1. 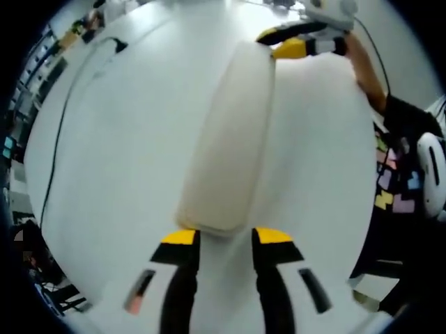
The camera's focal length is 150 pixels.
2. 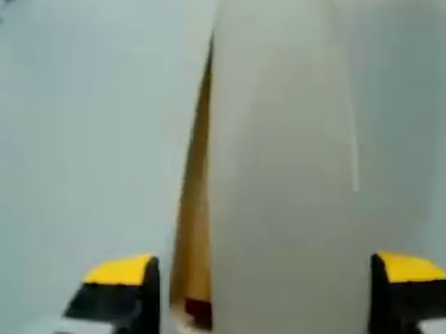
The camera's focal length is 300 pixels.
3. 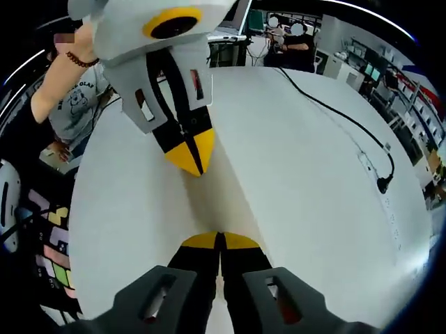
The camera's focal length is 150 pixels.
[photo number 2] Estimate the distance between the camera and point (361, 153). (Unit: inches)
The estimated depth of point (361, 153) from the camera is 5.0 in.
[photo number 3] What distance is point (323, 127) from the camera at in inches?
The photo places point (323, 127) at a depth of 9.8 in.
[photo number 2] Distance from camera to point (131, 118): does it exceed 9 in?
No.
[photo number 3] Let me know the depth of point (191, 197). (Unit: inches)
Looking through the camera, point (191, 197) is about 6.7 in away.
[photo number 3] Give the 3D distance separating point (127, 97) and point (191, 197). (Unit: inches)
Measured in 3D, the distance from point (127, 97) to point (191, 197) is 5.0 in.
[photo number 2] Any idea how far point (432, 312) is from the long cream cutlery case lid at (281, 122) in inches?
In the real scene, point (432, 312) and the long cream cutlery case lid at (281, 122) are separated by 3.1 in, point to point.
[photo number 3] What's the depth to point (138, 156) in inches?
Point (138, 156) sits 8.0 in from the camera.
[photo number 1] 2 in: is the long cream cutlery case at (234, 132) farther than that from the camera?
Yes.
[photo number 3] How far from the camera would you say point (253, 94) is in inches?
Seen from the camera, point (253, 94) lies at a depth of 11.9 in.
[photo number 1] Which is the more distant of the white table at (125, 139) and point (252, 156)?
Between the white table at (125, 139) and point (252, 156), the one lying at greater depth is the white table at (125, 139).
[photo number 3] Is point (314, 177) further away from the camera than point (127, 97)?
Yes.
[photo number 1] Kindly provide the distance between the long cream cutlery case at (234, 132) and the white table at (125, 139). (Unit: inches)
Straight-line distance, the long cream cutlery case at (234, 132) to the white table at (125, 139): 5.3 in.
